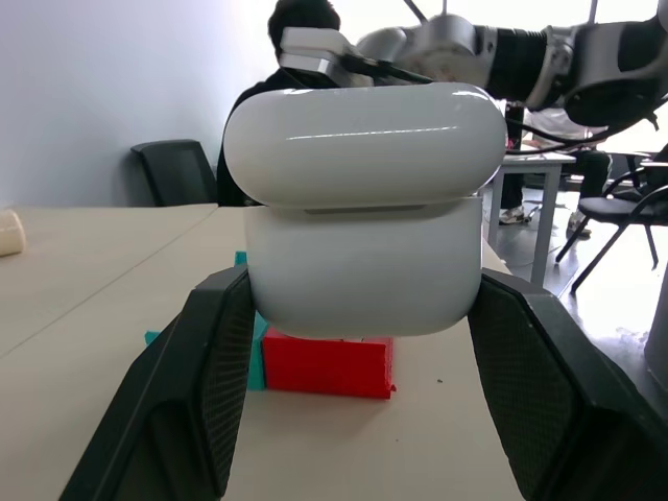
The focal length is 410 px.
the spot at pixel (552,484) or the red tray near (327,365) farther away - the red tray near (327,365)
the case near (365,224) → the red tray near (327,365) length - 189 mm
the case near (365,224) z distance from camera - 84 mm
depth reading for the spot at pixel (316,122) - 76 mm
